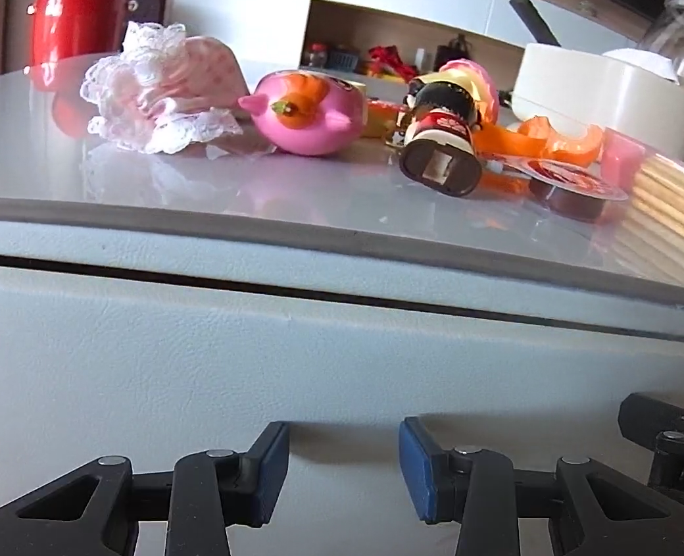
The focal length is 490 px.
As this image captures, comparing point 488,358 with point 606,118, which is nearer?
point 488,358

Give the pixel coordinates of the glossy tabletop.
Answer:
(12, 138)

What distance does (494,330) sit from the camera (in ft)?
0.435

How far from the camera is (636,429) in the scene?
14.2 cm

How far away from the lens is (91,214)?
0.369 ft

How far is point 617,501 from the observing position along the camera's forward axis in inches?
2.94

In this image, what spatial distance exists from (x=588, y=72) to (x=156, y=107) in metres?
0.372

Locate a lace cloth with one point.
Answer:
[163,86]

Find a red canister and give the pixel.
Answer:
(77, 30)

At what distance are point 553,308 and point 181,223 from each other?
0.346 feet

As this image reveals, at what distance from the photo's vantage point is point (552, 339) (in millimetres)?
135

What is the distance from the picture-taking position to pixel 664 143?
34.1 centimetres

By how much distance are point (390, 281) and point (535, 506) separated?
0.220 ft

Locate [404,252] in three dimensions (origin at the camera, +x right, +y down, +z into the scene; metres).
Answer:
(0.016, -0.007, 0.128)

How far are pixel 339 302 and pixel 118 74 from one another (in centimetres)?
10.7

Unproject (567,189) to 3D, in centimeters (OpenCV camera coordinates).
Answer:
(8.9, -3.7, 18.2)

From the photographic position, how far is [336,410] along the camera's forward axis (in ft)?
0.434

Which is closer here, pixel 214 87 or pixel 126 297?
pixel 126 297

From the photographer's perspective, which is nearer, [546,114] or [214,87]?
[214,87]

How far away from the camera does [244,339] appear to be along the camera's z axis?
12.2 cm
